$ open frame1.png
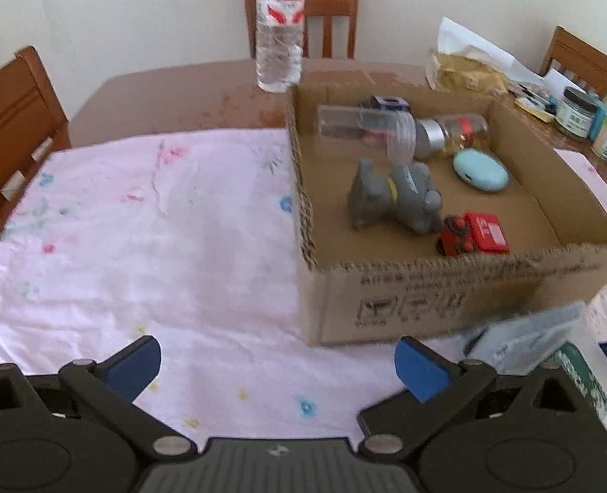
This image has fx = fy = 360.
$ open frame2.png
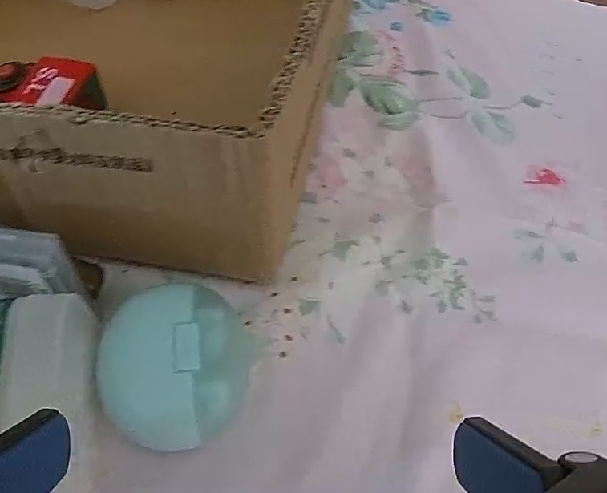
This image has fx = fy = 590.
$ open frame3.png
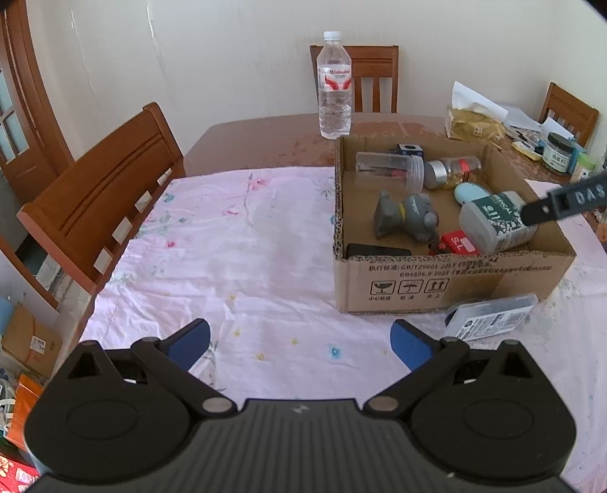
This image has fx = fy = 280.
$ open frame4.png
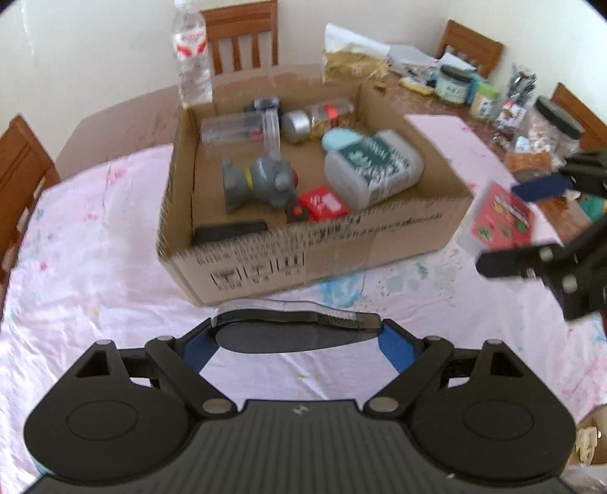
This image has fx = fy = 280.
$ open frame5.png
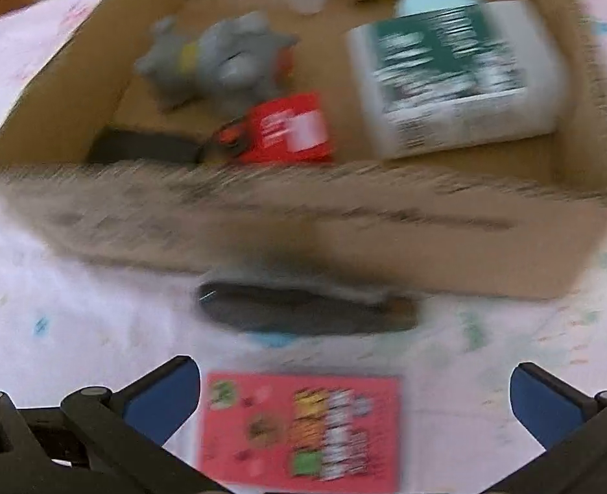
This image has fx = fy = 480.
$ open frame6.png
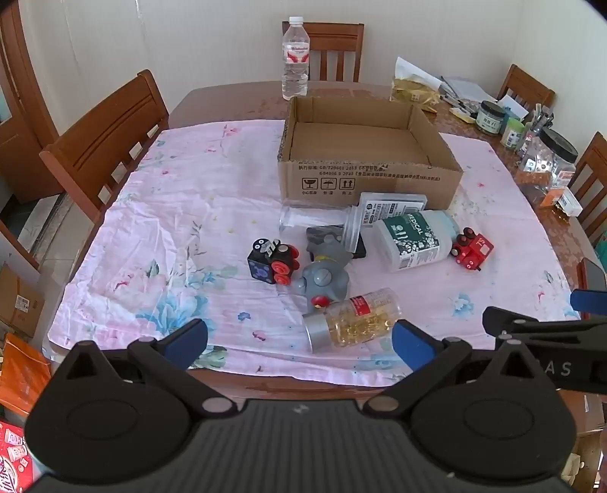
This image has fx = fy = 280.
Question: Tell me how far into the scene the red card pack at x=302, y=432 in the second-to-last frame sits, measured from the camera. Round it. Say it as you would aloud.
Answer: Seventeen centimetres

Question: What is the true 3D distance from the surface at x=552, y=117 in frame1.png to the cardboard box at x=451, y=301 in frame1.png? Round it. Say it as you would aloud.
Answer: Fifty-six centimetres

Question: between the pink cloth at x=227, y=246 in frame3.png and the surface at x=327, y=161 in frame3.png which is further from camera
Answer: The surface at x=327, y=161 in frame3.png

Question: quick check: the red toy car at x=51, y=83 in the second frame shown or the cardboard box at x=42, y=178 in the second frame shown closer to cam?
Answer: The cardboard box

